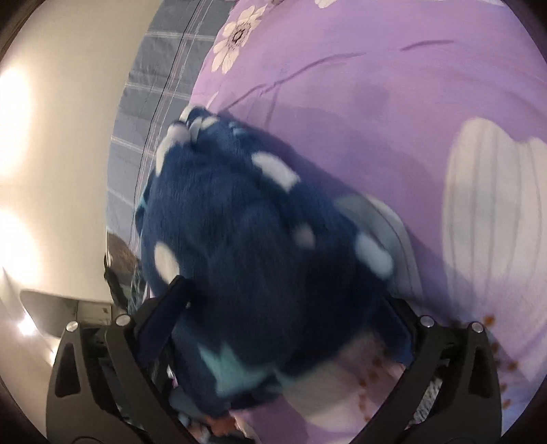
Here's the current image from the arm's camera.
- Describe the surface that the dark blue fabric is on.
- It is on a purple fabric covering with a pale floral pattern.
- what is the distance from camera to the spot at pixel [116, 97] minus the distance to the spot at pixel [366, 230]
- 712 millimetres
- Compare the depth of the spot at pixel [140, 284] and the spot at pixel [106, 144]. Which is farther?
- the spot at pixel [140, 284]
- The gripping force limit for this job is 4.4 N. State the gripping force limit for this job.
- 4.4 N
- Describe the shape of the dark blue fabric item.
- It is an irregular, crumpled bundle with soft folds.
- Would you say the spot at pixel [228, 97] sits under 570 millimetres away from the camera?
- yes
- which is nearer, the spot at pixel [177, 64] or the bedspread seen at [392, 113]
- the bedspread seen at [392, 113]
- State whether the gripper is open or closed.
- Open
